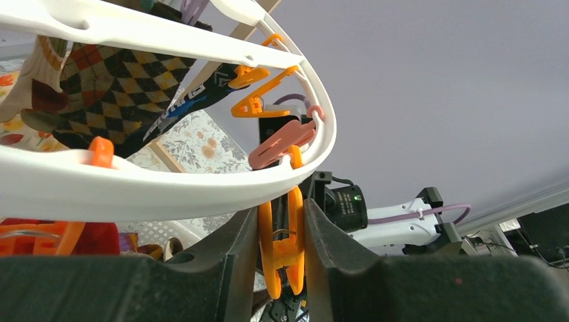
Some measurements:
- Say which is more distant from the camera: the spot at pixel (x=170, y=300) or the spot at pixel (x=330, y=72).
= spot at pixel (x=330, y=72)
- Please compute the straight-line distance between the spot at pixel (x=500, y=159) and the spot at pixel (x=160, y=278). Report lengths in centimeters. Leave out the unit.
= 88
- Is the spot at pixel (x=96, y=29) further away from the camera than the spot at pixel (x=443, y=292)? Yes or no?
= yes
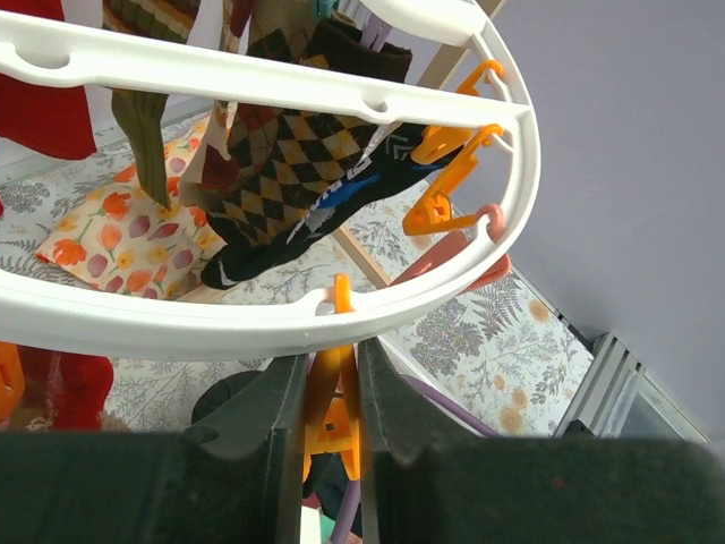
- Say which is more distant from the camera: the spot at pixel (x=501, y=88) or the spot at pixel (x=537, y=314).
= spot at pixel (x=537, y=314)
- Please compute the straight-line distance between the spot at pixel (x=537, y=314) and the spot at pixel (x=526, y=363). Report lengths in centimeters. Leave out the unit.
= 10
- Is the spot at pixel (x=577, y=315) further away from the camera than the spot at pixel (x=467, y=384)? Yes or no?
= yes
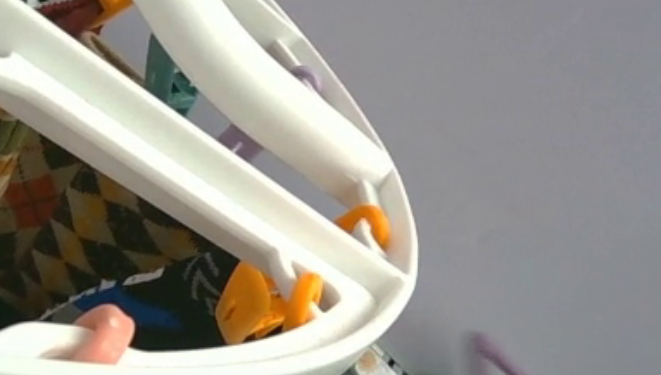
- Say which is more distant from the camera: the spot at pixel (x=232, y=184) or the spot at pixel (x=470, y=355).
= spot at pixel (x=470, y=355)
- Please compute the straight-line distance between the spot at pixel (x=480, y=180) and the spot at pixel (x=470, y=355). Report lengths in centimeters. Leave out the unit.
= 24
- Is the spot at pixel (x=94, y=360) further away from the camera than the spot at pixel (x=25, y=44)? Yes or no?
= no
